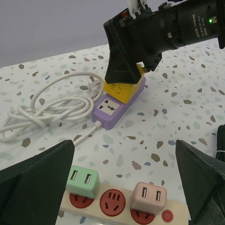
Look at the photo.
Measured across, the pink USB cube at pixel (150,199) comes to 4.3cm.
Taking depth into account, the beige power strip at pixel (122,205) and the purple power strip at pixel (117,104) are 19.1cm apart.
